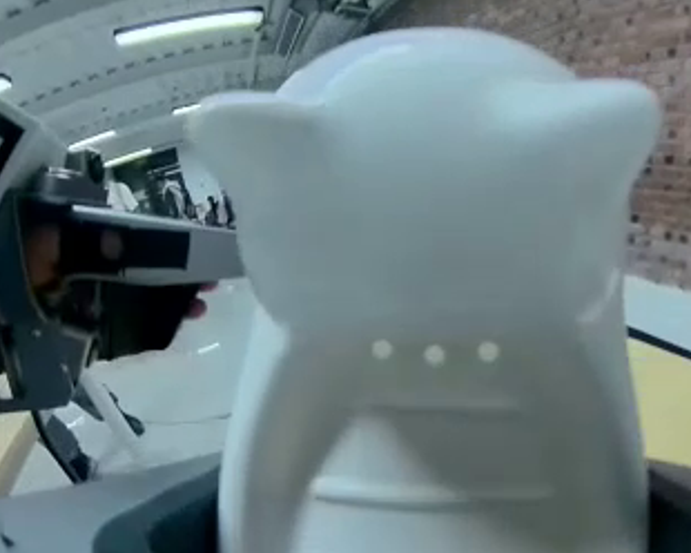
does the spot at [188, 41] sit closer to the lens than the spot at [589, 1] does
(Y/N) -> N.
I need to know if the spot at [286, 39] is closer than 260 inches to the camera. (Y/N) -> Y.
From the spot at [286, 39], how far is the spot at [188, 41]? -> 39.5 inches.
